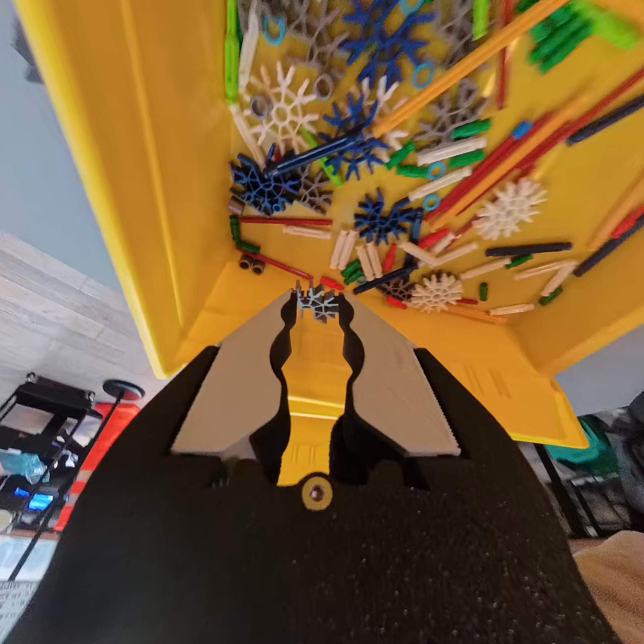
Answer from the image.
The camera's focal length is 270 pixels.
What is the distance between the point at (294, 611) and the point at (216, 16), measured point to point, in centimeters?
17.8 cm

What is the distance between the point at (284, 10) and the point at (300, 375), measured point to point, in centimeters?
17.2 cm

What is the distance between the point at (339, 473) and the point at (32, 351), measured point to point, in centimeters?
215.6 cm

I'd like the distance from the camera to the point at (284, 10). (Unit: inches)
4.4 in

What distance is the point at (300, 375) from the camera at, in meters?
0.171 m

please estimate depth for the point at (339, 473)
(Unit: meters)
0.161 m

